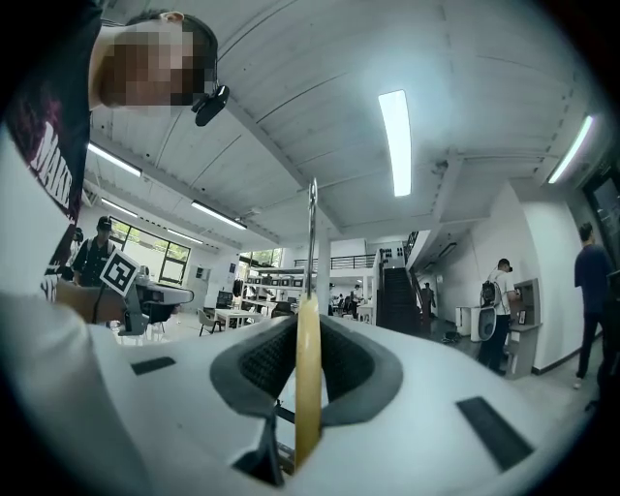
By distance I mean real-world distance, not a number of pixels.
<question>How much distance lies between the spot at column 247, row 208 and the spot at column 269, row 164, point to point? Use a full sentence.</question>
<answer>The 3D distance between the spot at column 247, row 208 and the spot at column 269, row 164 comes to 1349 millimeters.</answer>
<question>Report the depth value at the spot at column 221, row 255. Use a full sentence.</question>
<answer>In this image, the depth of the spot at column 221, row 255 is roughly 5431 millimeters.</answer>
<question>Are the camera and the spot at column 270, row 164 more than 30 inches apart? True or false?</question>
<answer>True</answer>
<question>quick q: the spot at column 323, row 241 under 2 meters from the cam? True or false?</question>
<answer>False</answer>
